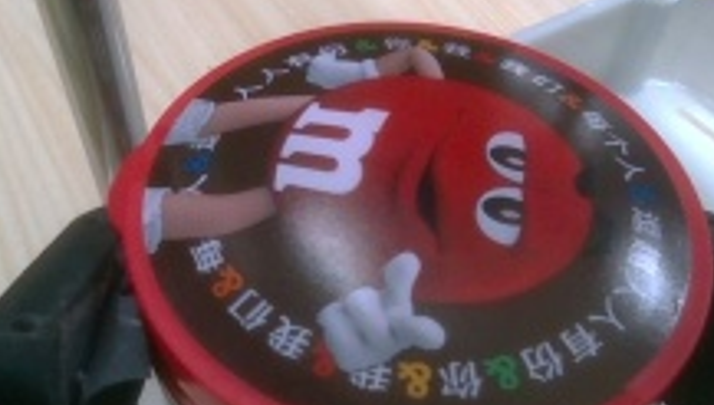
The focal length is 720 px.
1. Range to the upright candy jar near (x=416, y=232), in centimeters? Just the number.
7.9
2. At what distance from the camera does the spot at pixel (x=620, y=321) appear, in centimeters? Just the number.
7.4
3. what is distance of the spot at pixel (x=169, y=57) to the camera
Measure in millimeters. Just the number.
288
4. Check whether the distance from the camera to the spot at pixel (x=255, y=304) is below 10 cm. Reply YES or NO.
YES
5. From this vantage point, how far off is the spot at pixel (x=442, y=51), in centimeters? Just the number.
10.0
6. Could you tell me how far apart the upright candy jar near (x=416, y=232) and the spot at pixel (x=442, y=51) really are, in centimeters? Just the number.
3.2
